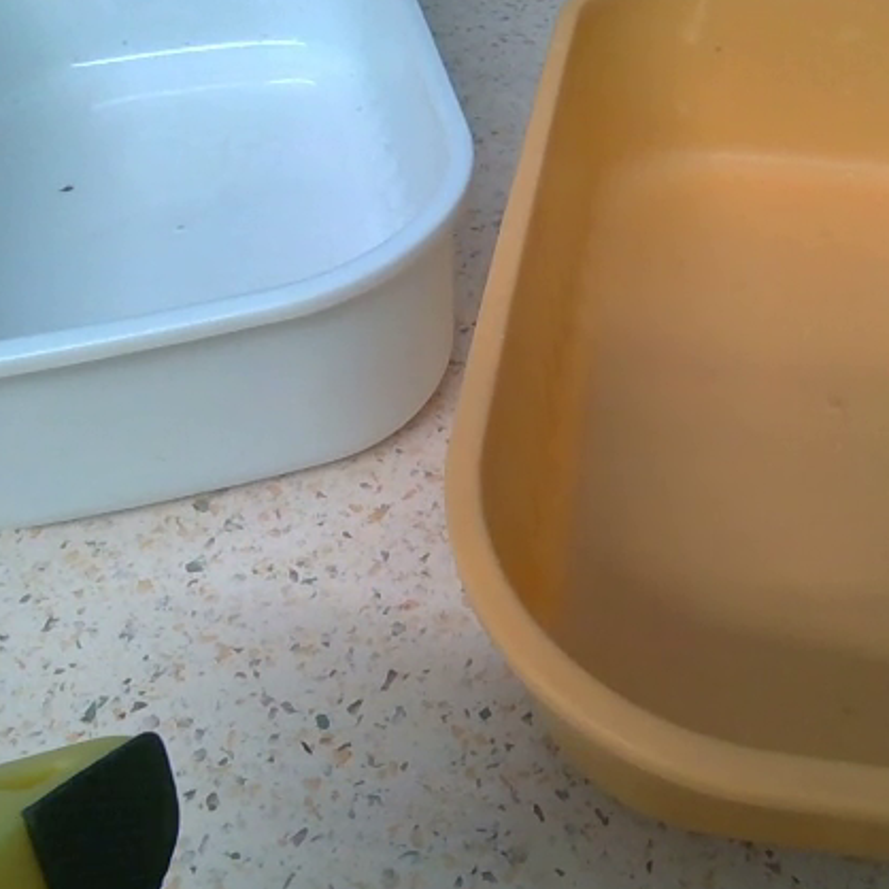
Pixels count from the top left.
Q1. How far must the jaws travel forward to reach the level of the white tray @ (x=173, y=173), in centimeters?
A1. around 22.3 centimeters

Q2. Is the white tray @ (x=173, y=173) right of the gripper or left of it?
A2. left

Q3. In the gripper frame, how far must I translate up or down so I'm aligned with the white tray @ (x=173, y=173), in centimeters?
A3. up 3.9 centimeters

